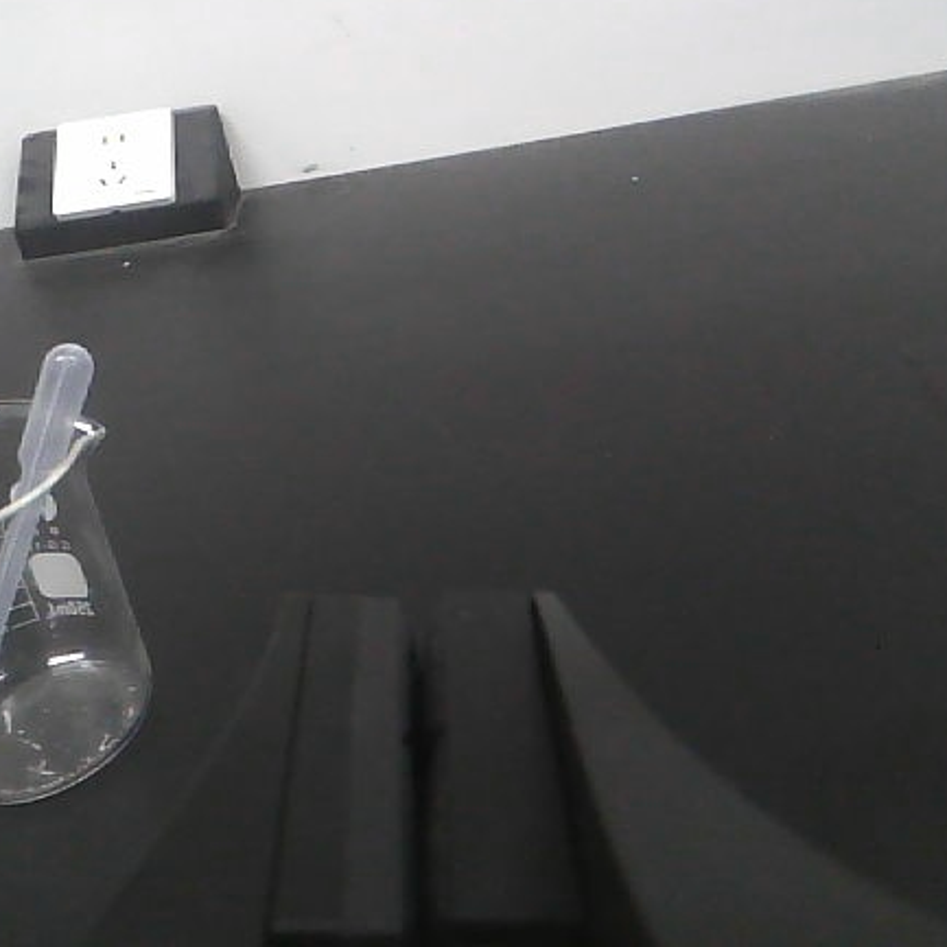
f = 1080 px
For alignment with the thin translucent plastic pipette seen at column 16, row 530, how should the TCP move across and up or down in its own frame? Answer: Left: 10.4 centimeters and down: 6.6 centimeters
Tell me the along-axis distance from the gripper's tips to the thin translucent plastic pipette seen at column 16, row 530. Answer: 15.2 centimeters
